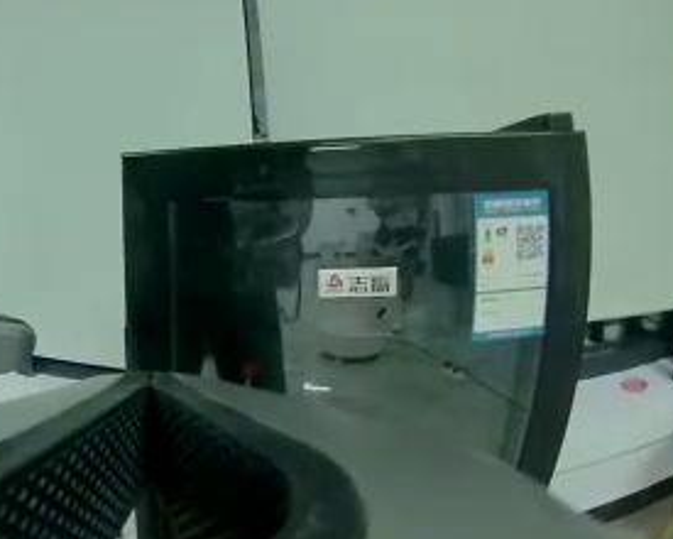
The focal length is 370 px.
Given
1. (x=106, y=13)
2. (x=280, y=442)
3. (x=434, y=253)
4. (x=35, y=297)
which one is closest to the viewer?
(x=280, y=442)

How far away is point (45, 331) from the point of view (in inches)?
36.52

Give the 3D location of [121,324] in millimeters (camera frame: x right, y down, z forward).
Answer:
(-595, 187, 960)

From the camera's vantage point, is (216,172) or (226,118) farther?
(226,118)

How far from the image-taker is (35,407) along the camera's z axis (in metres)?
0.073

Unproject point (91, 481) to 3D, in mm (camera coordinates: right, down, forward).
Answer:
(-53, 57, 76)

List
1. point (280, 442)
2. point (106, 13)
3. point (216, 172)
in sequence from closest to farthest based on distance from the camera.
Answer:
1. point (280, 442)
2. point (216, 172)
3. point (106, 13)

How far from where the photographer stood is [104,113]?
823 millimetres

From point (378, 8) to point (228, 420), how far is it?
112.8 cm

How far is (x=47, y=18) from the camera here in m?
0.707

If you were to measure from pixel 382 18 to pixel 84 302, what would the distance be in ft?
3.924

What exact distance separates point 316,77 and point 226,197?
2.702 feet

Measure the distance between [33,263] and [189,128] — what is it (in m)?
0.657

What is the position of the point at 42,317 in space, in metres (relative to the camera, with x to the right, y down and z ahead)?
(-0.870, 0.200, 0.916)

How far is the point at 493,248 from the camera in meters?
0.291

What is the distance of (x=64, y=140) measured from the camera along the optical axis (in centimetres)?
81.4

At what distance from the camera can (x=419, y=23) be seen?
37.54 inches

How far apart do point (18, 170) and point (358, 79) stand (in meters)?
1.057

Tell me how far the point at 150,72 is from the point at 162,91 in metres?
0.072

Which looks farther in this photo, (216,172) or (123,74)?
(123,74)

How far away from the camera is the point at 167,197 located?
247mm

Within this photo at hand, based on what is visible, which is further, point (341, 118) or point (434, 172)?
point (341, 118)

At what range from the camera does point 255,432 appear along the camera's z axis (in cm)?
8.6
